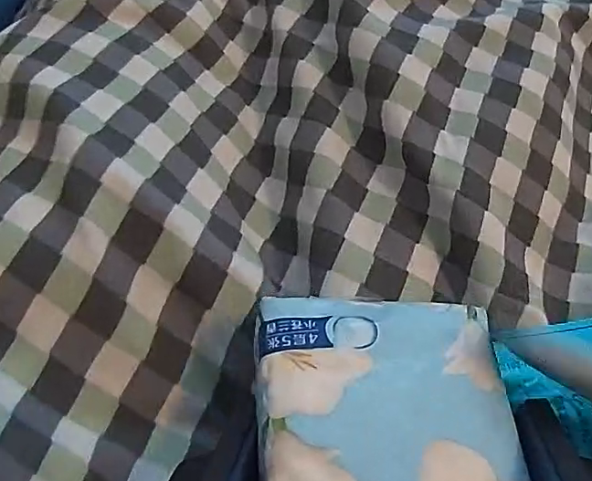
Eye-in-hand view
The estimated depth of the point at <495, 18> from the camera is 18.0 cm.
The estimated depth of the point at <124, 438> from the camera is 10.7 cm.
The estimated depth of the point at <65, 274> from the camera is 11.5 cm.
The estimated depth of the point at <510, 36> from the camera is 17.7 cm.
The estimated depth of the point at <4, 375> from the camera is 10.0 cm.
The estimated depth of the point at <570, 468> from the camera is 8.1 cm.
